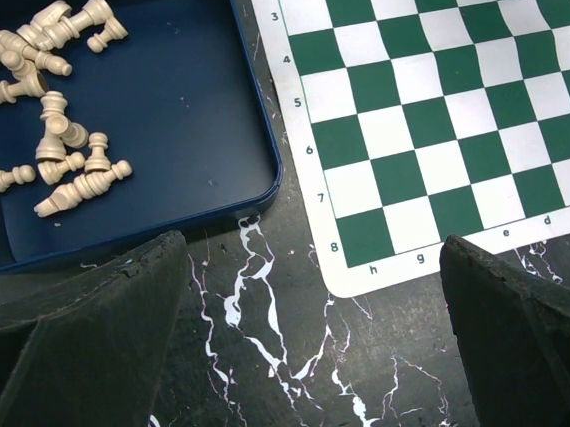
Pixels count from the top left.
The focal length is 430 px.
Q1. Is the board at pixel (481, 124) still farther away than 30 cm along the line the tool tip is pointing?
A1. No.

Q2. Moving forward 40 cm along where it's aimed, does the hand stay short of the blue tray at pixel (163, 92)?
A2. No.

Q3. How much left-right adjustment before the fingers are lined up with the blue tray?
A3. Left by 11.2 cm.

